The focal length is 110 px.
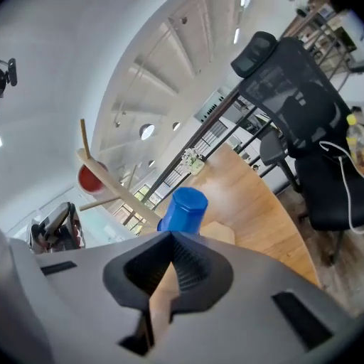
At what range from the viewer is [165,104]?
17.266 ft

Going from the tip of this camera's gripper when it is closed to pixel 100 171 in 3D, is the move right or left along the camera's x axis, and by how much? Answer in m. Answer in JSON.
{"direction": "left", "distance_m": 0.135}

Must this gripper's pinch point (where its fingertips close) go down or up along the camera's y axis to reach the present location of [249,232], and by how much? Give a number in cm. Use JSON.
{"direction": "down", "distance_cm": 4.5}

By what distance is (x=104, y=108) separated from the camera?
40.25 inches

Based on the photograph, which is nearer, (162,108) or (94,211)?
(94,211)

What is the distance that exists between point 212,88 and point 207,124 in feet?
21.994

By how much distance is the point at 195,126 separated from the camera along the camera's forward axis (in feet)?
20.718

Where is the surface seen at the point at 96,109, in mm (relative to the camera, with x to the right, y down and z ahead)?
(-1113, -953, 995)

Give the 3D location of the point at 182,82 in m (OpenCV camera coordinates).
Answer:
(0.109, -5.426, 4.554)

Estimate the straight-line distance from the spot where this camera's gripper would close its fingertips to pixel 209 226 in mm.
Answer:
191

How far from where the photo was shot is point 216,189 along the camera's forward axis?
15.90 inches

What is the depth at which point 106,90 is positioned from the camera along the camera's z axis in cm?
85.1

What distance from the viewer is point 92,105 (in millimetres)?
975

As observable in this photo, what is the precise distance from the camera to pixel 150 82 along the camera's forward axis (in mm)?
3090

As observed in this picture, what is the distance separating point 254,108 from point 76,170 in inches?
127.06

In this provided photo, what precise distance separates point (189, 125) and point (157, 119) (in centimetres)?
205.4

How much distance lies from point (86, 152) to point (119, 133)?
16.265 ft

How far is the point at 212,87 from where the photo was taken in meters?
5.022

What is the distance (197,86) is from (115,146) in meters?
5.728

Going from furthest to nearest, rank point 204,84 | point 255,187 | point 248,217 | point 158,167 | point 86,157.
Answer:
1. point 158,167
2. point 204,84
3. point 255,187
4. point 248,217
5. point 86,157

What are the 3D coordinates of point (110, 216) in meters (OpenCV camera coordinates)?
(-1.483, 0.735, 1.922)

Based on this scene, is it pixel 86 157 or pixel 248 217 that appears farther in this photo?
pixel 248 217

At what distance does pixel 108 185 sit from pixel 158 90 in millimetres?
5614

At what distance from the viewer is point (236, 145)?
20.009ft

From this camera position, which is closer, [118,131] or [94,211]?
[94,211]

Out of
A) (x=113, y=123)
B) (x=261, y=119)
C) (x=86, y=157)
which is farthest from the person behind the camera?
(x=261, y=119)

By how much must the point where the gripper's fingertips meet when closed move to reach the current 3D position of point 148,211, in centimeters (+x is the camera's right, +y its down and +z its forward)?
(-4.5, 0.3, 7.8)
